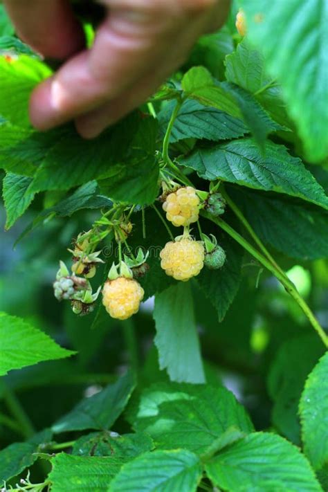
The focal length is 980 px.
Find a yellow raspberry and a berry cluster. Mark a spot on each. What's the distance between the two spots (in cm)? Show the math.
Yellow raspberry: pixel (122, 297), depth ~ 40.2 cm
Berry cluster: pixel (135, 267), depth ~ 42.0 cm
Offset in the image plane ~ 1.3 cm
Depth offset = 42.0 - 40.2 = 1.8 cm
Total distance = sqrt(offset in the image plane**2 + depth offset**2) = sqrt(1.3**2 + 1.8**2) = 2.2 cm
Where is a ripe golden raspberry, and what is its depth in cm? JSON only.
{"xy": [183, 259], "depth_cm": 41.5}
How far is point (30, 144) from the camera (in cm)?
38.3
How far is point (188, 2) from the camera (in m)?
0.310
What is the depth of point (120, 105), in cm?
34.5
